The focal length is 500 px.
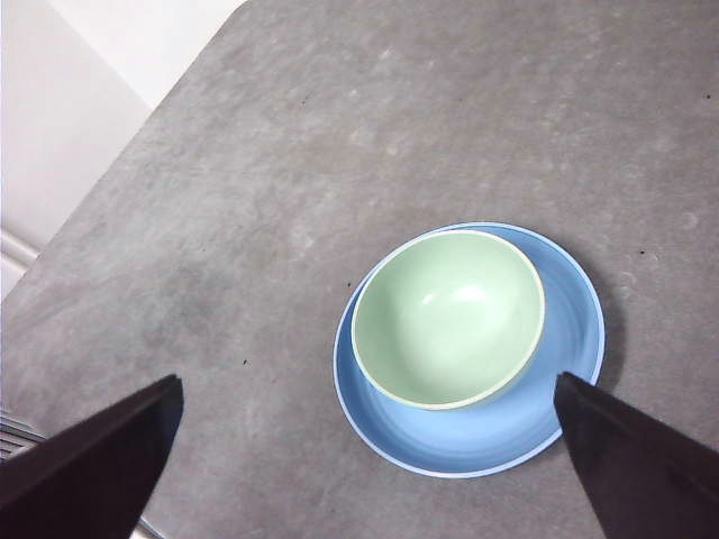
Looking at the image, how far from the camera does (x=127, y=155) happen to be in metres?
0.810

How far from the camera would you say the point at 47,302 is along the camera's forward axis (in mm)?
675

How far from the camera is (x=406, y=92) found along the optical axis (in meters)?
0.590

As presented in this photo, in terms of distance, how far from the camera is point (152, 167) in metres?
0.755

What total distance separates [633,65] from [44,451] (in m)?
0.529

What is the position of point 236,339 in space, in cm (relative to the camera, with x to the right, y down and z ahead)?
(-12.9, 7.0, 49.4)

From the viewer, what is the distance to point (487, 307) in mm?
385

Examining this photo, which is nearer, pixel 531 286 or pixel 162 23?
pixel 531 286

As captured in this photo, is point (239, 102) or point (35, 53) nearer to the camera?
point (239, 102)

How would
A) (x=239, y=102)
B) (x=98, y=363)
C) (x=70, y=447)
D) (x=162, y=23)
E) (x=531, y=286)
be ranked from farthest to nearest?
(x=162, y=23) > (x=239, y=102) > (x=98, y=363) > (x=531, y=286) > (x=70, y=447)

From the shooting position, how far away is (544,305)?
324 millimetres

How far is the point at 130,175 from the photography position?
2.525 ft

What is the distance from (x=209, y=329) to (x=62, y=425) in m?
0.190

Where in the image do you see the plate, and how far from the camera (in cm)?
(567,338), 35.5 cm

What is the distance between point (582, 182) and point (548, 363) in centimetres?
16.3

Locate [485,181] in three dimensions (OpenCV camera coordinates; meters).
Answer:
(0.108, -0.080, 0.467)

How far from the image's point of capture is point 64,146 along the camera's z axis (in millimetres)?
1261

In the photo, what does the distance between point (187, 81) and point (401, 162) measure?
1.720 ft
